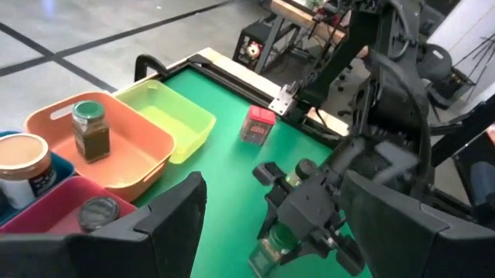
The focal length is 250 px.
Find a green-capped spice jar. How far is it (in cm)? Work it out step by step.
Pixel: (274, 246)
Endpoints: (259, 240), (279, 259)
Size in the image = √((279 − 259)² + (259 − 240)²) = 28 px
Real size ≈ 3.9 cm
Depth = focal length × real size ÷ size in the image = 250 × 3.9 ÷ 28 = 34.8 cm
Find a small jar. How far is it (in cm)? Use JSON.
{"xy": [305, 166], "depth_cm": 48.2}
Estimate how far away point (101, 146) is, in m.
0.44
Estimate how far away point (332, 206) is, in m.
0.28
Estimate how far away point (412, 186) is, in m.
0.22
